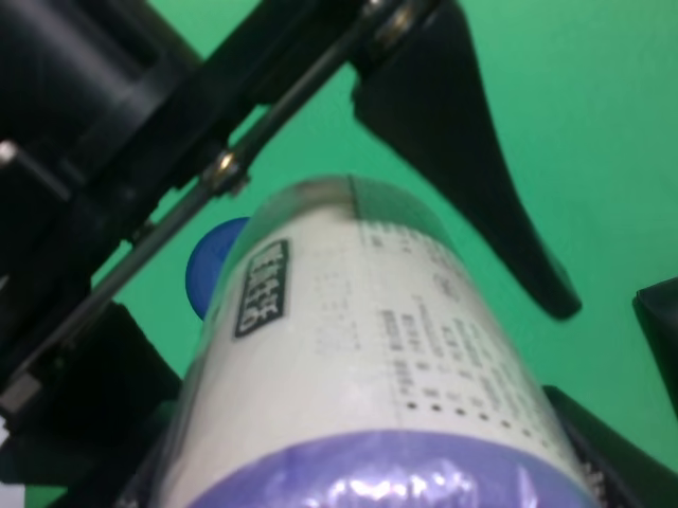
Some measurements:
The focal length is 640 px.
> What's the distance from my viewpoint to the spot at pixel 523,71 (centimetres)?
40 cm
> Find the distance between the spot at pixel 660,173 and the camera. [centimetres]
40 cm
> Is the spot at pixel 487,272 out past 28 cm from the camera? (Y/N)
Y
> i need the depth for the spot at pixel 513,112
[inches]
16 in
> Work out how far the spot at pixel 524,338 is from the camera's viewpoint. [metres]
0.41 m
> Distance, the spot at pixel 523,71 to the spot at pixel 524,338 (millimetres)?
165 mm
